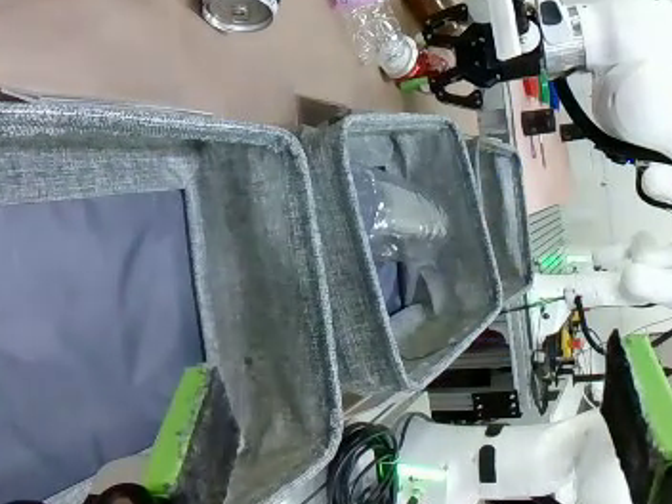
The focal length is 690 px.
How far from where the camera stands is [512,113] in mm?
1981

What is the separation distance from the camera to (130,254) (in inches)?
16.18

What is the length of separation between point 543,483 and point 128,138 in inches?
31.67

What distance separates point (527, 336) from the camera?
79.12 inches

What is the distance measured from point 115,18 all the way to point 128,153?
0.289ft

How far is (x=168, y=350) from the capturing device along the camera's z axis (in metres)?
0.43

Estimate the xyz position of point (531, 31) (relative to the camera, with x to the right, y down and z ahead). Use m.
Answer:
(0.217, -0.244, 0.723)

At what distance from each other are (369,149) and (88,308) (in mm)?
407

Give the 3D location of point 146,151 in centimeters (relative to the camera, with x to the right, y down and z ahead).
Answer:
(-12.0, -6.1, 42.0)

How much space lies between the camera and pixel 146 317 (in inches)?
16.50

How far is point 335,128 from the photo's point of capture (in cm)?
50.3

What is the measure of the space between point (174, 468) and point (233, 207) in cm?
35.7

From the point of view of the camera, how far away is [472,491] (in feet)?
3.24

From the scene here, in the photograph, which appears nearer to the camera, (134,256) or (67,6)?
(67,6)

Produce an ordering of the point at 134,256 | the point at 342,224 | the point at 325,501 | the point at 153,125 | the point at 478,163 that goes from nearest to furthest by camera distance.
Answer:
1. the point at 153,125
2. the point at 134,256
3. the point at 342,224
4. the point at 325,501
5. the point at 478,163

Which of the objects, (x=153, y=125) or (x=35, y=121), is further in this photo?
(x=153, y=125)

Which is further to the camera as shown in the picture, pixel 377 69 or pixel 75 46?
pixel 377 69

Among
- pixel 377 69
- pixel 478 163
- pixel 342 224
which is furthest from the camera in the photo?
pixel 478 163

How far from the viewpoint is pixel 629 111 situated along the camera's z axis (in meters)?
0.70

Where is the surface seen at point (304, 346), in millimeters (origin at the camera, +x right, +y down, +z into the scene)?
(-22, 64, 467)

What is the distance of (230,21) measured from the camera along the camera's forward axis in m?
0.50

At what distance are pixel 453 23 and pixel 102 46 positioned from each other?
0.52m

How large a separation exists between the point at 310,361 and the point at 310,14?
1.156 ft
